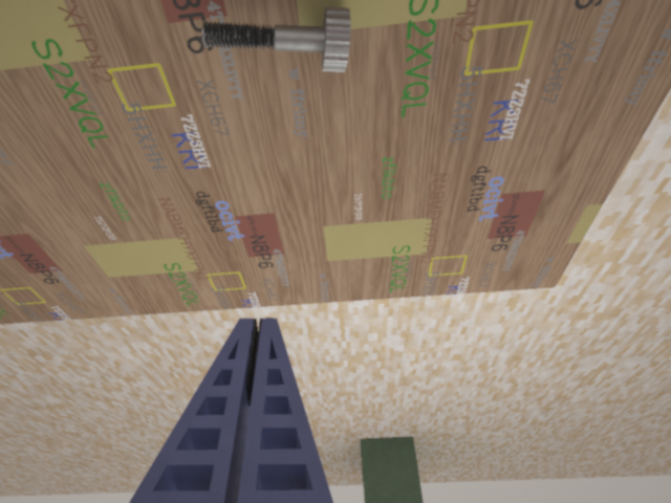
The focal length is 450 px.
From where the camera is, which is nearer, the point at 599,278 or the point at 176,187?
the point at 176,187

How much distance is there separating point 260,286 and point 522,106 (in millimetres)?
255

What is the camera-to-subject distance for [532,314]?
68.32 inches

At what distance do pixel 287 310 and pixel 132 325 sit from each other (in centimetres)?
60.0

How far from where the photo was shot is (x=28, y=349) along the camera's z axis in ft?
5.842

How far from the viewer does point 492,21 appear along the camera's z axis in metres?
0.236

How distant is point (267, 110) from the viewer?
0.879 feet

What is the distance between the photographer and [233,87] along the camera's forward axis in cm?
25.4

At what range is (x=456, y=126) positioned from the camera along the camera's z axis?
0.286 meters

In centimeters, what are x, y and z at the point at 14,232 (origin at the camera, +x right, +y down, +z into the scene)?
(-25.2, -1.5, 33.7)

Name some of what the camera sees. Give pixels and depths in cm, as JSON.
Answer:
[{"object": "bolt", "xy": [289, 38], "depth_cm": 21.5}]

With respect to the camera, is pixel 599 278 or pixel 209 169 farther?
pixel 599 278

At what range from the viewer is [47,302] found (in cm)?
41.7

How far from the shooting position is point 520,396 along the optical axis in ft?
7.896

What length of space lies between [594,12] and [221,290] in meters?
0.335

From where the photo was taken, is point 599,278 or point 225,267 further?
point 599,278

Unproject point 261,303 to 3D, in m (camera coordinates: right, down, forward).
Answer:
(-0.073, 0.051, 0.436)

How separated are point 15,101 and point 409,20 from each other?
8.91 inches
